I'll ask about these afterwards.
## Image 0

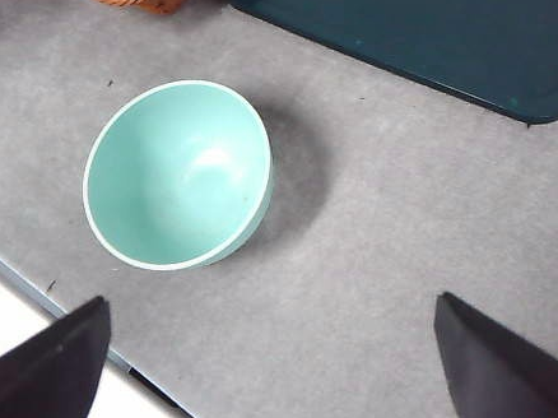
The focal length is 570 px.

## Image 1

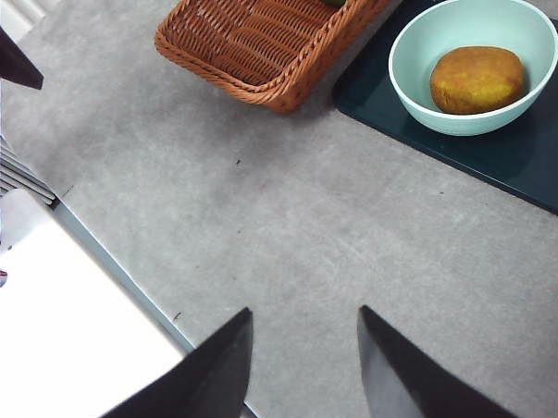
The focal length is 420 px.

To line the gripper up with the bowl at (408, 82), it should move 8.8 cm right and 5.3 cm up.
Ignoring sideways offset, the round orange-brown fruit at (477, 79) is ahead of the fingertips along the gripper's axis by 23.5 cm.
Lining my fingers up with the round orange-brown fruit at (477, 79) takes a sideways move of 13.3 cm right.
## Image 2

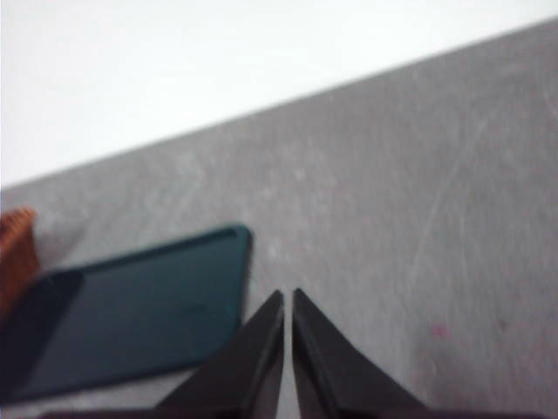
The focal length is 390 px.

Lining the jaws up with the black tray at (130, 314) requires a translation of 14.0 cm left and 14.6 cm down.
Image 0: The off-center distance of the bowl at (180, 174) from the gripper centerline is 6.3 cm left.
